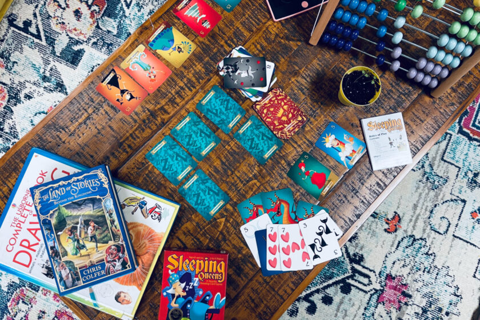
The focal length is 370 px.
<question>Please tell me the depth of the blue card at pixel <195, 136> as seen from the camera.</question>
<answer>roughly 76.1 centimeters</answer>
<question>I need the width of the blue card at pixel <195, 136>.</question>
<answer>roughly 6.4 centimeters</answer>
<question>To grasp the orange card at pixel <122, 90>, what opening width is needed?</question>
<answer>roughly 6.6 centimeters</answer>
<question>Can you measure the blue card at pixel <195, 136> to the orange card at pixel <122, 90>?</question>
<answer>roughly 18.0 centimeters</answer>
